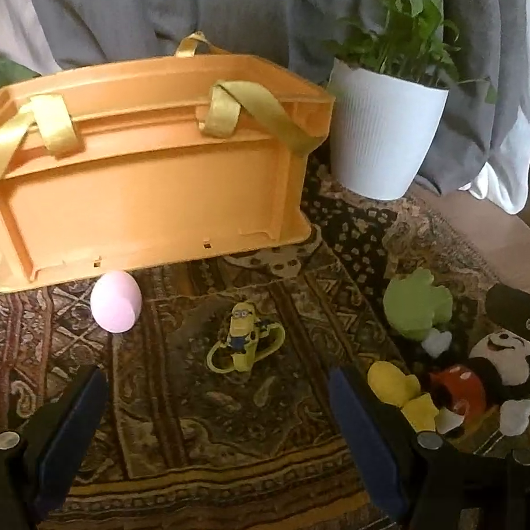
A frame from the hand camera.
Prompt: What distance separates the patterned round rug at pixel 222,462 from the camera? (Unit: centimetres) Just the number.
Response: 18.8

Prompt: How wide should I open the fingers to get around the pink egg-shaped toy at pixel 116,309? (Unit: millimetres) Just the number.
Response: 38

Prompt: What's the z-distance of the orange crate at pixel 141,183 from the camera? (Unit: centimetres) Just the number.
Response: 25.0

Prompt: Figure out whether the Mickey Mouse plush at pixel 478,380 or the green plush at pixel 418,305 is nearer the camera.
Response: Mickey Mouse plush

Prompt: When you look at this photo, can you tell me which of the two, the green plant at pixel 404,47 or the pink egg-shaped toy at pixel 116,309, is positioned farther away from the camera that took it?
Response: green plant

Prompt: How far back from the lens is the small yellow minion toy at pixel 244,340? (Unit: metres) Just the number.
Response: 0.218

